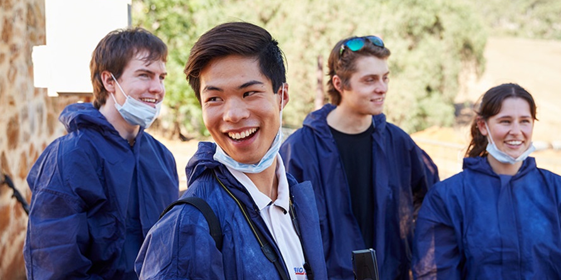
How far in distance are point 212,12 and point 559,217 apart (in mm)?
12059

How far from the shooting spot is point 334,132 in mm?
3934

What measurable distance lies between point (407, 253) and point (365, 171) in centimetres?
58

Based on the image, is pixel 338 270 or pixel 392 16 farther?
pixel 392 16

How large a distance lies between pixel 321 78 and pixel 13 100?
485 inches

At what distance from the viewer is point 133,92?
333 centimetres

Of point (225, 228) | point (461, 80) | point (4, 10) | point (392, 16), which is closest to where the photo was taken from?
point (225, 228)

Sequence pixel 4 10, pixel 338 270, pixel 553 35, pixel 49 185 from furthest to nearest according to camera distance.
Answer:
pixel 553 35 → pixel 4 10 → pixel 338 270 → pixel 49 185

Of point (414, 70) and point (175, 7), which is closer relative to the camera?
point (175, 7)

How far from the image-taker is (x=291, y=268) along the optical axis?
6.14ft

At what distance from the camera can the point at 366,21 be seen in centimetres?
1773

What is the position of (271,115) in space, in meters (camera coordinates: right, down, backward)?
(-0.03, -0.07, -1.90)

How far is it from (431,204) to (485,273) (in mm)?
485

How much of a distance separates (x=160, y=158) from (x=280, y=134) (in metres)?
1.59

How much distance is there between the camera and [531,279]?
3202 millimetres

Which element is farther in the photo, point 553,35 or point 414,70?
point 553,35

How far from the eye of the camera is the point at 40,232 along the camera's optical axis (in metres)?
2.79

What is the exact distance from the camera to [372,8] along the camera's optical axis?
18.2 meters

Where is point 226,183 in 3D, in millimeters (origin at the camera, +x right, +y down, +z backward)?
(-160, 129, -1831)

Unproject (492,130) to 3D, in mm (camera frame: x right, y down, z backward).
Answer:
(1252, -57, -3653)

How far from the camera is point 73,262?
109 inches

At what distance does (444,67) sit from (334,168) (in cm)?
1774

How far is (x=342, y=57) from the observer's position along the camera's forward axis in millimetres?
4155
